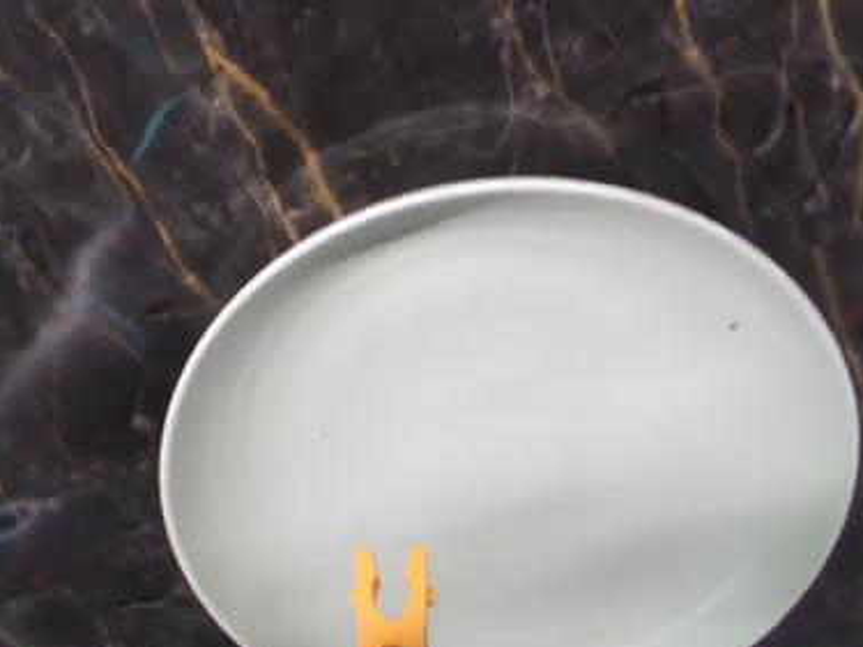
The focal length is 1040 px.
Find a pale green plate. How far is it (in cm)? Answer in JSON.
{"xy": [590, 394], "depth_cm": 31.0}
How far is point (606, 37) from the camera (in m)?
0.26
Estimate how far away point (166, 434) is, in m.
0.28
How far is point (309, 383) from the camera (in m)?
0.30
